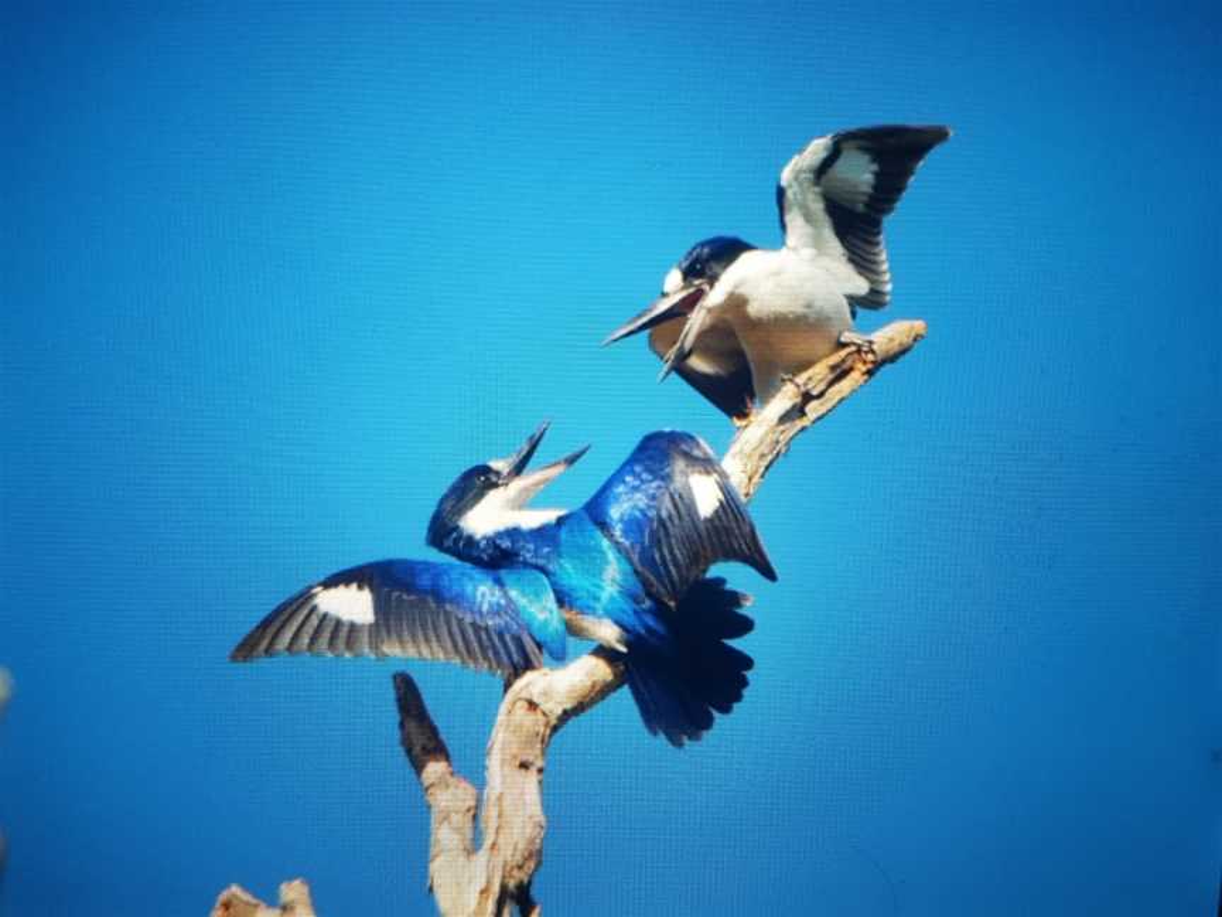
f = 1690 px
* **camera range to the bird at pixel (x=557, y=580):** 70.7 centimetres.
